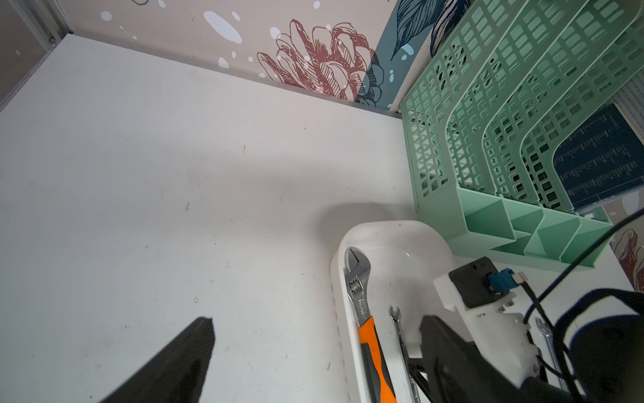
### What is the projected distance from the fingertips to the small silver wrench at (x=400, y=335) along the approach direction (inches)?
5.0 in ahead.

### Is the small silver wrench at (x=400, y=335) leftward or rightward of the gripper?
I'm going with right.

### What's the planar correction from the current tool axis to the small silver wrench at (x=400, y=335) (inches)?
It's 4.3 in to the right and 7.9 in down.

